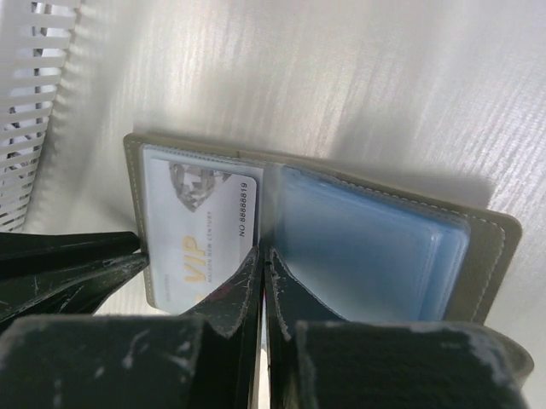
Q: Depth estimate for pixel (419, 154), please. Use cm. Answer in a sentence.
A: Along the camera's viewing axis, pixel (419, 154) is 11.7 centimetres out.
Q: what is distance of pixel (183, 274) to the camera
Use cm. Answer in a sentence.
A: The distance between the lens and pixel (183, 274) is 17.3 centimetres.
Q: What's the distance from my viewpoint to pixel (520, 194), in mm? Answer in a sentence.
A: The estimated depth of pixel (520, 194) from the camera is 109 millimetres.
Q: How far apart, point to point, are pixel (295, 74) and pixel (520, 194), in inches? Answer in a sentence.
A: Taking depth into account, pixel (295, 74) and pixel (520, 194) are 3.5 inches apart.
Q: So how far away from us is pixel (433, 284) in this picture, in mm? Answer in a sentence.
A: In camera coordinates, pixel (433, 284) has a depth of 114 millimetres.
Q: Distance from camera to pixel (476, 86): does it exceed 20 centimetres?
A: nope
